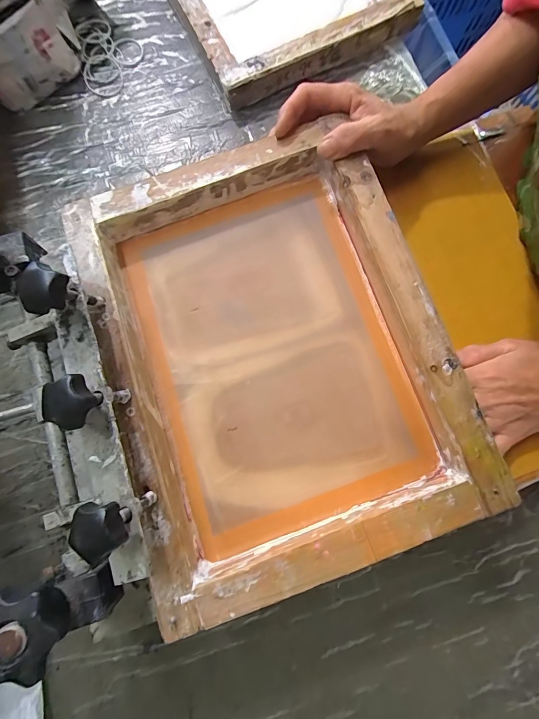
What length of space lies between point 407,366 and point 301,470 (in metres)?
0.12

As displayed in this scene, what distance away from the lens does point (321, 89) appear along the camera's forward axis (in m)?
0.29

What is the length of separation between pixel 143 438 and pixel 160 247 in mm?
176

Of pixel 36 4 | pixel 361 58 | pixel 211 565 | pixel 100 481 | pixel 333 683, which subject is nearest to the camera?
pixel 100 481

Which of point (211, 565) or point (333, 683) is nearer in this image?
point (211, 565)

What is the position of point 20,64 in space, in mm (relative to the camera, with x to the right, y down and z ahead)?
(-279, -330, 378)

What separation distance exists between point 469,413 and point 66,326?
306 millimetres

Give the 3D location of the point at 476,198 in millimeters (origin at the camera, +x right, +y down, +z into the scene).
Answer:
(216, -168, 353)

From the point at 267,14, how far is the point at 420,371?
528 mm

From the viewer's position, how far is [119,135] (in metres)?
0.41

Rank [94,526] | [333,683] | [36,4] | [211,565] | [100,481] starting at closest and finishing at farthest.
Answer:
[94,526]
[100,481]
[211,565]
[333,683]
[36,4]

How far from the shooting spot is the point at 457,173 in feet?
1.19

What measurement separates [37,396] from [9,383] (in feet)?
0.48

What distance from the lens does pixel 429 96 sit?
31.0 cm

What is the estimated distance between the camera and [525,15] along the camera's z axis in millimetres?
277

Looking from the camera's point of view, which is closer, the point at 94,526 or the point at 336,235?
the point at 94,526

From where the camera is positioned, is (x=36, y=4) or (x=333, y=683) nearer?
(x=333, y=683)

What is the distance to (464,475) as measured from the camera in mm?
250

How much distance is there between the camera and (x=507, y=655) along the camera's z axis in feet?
1.01

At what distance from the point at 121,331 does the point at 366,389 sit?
0.687 ft

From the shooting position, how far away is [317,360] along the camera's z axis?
0.969ft

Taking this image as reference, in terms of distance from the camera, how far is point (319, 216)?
31.8 cm

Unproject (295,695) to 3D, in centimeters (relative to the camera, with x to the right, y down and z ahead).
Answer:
(2.4, 30.2, 30.3)
